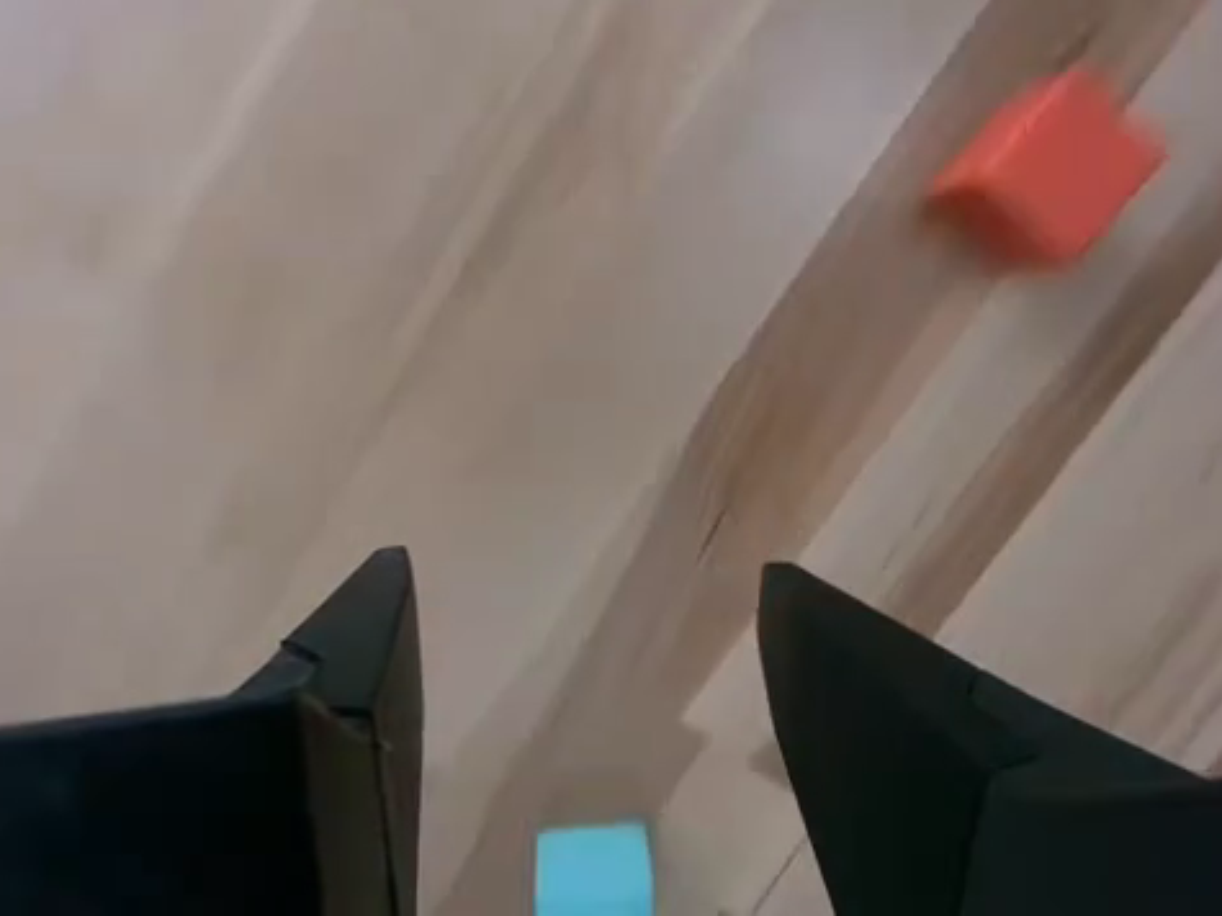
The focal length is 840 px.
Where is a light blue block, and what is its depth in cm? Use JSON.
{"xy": [592, 868], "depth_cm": 21.6}
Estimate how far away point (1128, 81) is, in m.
0.198
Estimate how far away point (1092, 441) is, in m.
0.210
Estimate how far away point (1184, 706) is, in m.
0.219
